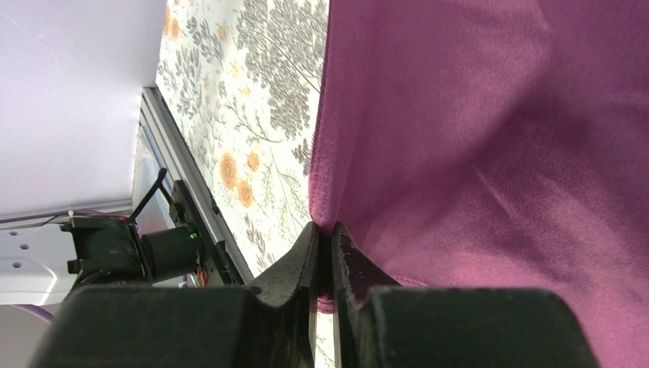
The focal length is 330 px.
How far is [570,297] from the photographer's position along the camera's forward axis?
0.14m

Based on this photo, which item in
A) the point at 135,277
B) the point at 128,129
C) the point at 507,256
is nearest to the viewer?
the point at 507,256

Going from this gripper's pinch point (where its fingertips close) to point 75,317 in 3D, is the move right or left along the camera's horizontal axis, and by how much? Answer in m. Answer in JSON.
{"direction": "left", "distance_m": 0.024}

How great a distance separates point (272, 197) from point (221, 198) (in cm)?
10.6

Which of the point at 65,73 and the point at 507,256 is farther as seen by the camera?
the point at 65,73

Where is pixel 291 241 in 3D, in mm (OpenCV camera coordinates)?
(-32, 47, 290)

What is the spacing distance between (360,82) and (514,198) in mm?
90

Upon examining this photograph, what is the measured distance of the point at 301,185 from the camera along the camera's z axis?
27.1 cm

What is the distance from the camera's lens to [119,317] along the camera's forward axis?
3.1 cm

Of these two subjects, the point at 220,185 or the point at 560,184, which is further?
the point at 220,185

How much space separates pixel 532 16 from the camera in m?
0.14

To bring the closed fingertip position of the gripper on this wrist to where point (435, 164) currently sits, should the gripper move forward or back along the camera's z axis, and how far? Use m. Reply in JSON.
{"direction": "forward", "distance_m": 0.020}

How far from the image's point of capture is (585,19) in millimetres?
124

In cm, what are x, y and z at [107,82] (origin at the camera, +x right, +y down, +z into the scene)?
(-35.1, -16.8, 52.2)

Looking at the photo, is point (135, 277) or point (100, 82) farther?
point (100, 82)

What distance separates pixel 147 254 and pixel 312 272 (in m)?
0.36

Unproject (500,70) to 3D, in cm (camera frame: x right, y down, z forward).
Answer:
(7.8, -5.2, 14.8)

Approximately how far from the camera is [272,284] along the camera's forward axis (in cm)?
7.7

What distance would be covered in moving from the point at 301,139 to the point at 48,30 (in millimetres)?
423

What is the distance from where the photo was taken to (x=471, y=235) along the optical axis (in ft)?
0.55

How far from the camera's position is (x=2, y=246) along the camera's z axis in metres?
0.28

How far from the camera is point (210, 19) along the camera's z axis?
0.35 metres

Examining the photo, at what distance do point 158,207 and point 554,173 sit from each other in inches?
22.00

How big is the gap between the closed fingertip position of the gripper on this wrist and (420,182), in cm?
5.9

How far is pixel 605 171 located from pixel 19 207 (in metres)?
0.81

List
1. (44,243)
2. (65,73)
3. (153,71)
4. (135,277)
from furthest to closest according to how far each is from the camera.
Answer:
1. (153,71)
2. (65,73)
3. (135,277)
4. (44,243)

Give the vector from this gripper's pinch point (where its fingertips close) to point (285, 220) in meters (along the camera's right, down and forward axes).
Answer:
(-0.036, 0.010, 0.144)
